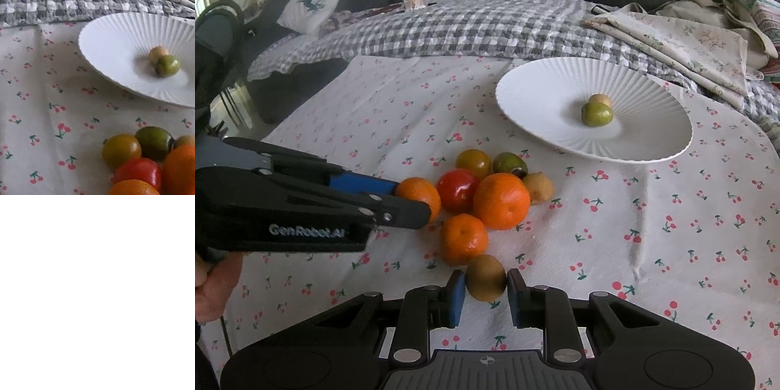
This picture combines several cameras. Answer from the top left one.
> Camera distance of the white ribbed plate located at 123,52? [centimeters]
roughly 33.9 cm
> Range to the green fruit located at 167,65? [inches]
roughly 12.3 in
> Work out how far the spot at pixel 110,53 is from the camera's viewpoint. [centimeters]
roughly 31.9 cm
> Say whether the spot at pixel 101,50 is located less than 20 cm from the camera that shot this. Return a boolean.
false
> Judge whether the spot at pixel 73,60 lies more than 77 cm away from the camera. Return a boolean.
false
